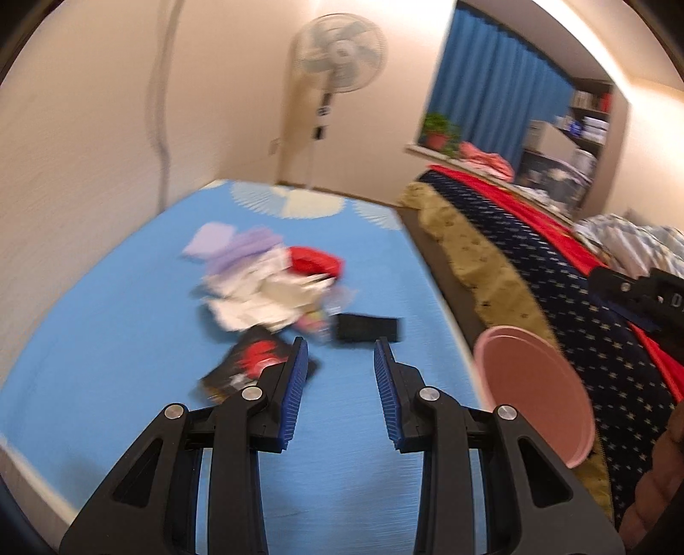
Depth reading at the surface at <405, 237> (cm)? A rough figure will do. 50
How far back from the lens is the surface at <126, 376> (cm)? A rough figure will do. 15
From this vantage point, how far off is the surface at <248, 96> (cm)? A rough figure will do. 61
